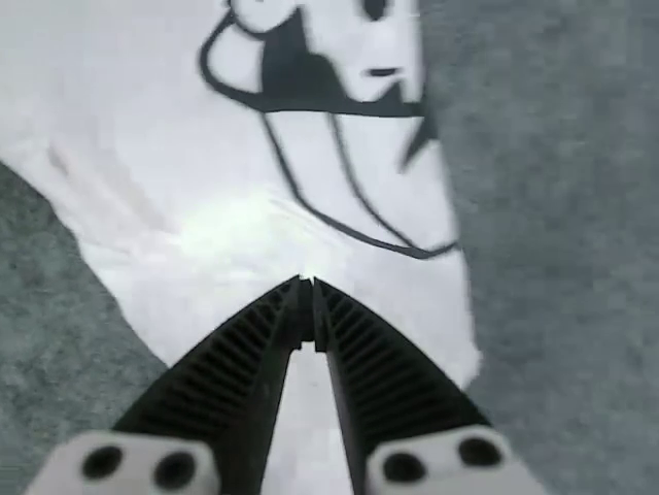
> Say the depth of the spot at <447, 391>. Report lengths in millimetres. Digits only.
90
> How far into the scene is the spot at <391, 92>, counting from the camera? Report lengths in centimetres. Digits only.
14.6
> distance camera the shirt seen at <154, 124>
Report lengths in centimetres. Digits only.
14.6
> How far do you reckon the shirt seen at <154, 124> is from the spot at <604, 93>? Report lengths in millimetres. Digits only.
145
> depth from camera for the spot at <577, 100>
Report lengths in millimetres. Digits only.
153
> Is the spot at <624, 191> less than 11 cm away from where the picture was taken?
no
